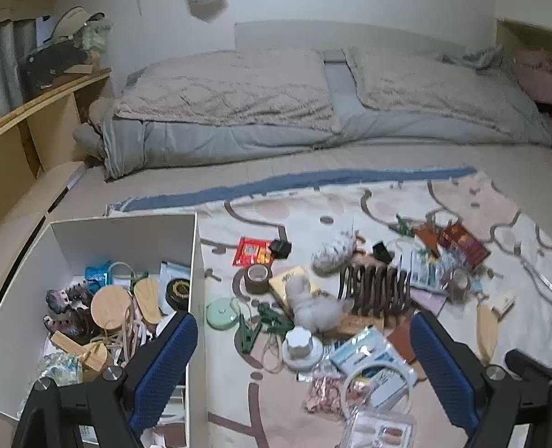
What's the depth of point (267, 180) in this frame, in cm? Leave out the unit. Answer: 60.5
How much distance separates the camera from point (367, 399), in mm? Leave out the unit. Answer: 244
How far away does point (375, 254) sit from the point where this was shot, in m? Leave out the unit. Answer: 0.416
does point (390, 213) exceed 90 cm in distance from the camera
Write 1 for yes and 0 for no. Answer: 0
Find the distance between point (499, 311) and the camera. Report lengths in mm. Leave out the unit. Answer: 293
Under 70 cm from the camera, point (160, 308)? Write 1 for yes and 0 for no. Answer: 1
